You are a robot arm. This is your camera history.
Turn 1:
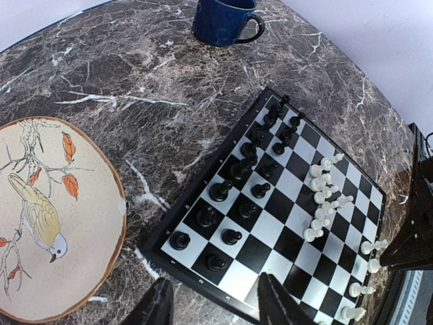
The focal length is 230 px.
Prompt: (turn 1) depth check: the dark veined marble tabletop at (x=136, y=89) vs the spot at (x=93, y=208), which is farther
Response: The dark veined marble tabletop at (x=136, y=89)

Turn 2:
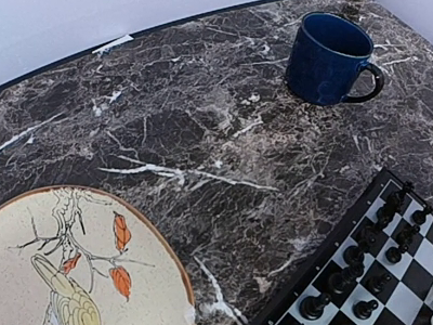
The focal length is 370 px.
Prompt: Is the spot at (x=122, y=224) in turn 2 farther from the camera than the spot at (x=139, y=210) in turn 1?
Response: Yes

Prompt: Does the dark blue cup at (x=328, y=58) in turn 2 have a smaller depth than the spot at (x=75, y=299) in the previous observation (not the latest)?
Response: No

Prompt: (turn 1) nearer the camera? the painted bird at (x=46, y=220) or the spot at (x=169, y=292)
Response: The spot at (x=169, y=292)

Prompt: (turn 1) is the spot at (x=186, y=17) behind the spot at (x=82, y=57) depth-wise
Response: Yes

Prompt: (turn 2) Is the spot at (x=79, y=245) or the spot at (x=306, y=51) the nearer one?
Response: The spot at (x=79, y=245)

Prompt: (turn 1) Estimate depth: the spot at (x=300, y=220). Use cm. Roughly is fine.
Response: Approximately 25 cm

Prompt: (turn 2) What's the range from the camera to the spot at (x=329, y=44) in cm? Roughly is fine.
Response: Approximately 43 cm

